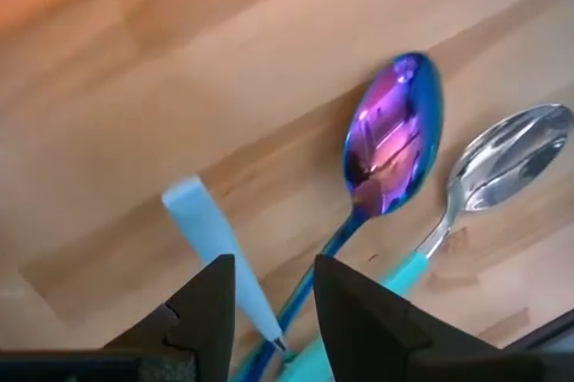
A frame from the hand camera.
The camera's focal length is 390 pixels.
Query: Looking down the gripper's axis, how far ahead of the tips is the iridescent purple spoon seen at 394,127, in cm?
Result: 5.4cm
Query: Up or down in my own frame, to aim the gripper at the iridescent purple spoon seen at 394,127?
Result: up
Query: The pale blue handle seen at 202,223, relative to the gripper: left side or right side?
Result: left
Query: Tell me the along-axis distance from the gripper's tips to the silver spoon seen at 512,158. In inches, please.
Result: 3.0in
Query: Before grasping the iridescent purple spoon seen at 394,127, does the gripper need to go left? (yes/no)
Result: no
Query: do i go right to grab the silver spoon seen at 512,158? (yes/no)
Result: yes
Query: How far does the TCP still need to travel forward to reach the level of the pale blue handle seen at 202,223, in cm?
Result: 4.8cm
